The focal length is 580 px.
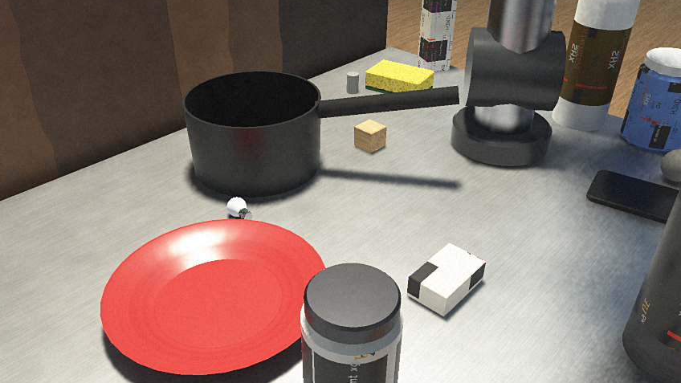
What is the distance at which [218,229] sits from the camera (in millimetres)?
617

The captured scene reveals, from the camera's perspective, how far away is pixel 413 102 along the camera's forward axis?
2.227 feet

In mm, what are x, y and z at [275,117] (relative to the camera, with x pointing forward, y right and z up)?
(819, -92, 105)

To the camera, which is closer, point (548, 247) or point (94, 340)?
point (94, 340)

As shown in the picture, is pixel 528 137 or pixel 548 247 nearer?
pixel 548 247

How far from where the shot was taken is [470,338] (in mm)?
517

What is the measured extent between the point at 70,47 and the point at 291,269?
39.7cm

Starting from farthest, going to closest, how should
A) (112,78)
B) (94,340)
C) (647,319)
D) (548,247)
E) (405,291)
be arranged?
1. (112,78)
2. (548,247)
3. (405,291)
4. (94,340)
5. (647,319)

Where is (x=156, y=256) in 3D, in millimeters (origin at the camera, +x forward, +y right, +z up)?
(584, -185, -66)

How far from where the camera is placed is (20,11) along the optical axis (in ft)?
2.125

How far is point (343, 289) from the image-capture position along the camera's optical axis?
0.377m

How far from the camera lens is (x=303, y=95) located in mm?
775

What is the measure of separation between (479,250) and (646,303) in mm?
182

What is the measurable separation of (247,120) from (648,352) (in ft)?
1.859

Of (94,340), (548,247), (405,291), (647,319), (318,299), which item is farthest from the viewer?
(548,247)

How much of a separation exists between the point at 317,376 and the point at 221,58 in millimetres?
615

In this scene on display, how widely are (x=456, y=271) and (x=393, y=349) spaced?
0.198m

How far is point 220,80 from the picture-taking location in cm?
77.3

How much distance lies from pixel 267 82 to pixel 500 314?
44.3 cm

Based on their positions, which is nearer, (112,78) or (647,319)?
(647,319)

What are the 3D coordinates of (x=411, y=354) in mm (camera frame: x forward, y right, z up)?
(502, 62, -141)

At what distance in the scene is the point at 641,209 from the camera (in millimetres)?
670

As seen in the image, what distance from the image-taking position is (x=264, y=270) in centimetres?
58.6
